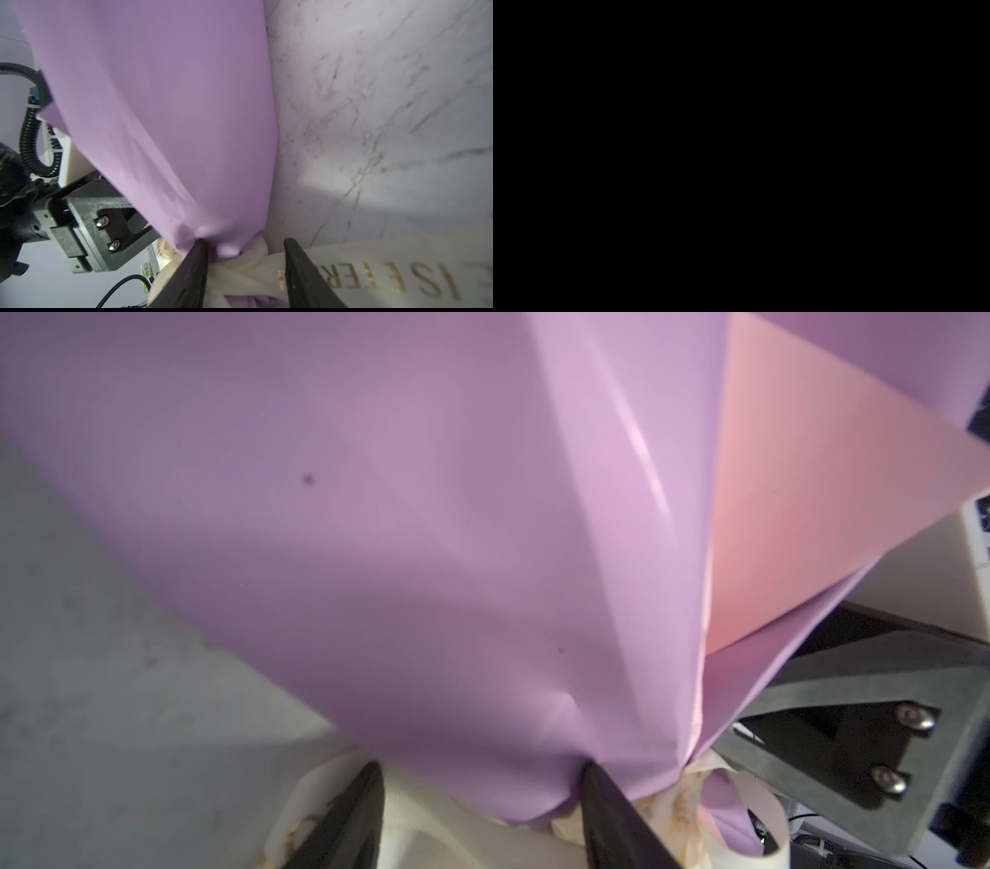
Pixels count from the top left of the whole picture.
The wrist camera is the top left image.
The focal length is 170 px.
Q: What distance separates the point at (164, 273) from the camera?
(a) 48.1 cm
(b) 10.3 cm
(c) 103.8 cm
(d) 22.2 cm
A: (b)
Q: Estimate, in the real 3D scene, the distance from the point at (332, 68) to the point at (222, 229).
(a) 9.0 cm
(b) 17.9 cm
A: (a)
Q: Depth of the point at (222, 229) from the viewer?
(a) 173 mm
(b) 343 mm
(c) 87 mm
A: (c)
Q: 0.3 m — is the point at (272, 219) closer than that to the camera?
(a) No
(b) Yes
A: (b)
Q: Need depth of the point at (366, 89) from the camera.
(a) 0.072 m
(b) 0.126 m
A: (a)
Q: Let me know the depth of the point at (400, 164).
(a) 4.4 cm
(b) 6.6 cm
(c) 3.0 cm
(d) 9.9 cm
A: (b)
